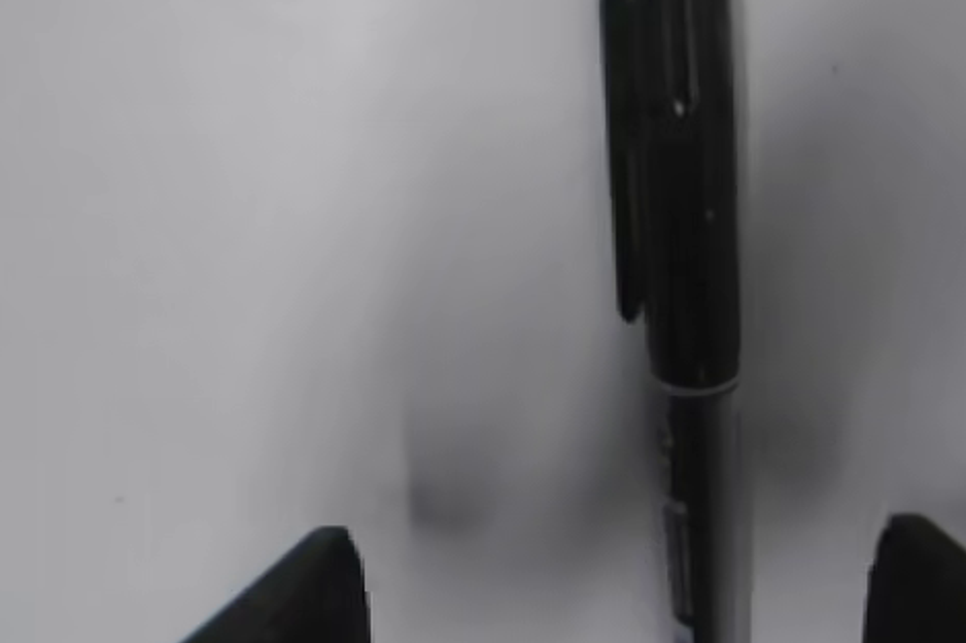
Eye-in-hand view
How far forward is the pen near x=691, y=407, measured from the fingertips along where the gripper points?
0.007 m
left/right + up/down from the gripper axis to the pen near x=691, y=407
right: 0.008 m / up: 0.022 m
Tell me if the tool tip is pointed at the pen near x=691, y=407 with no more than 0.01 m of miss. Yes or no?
no
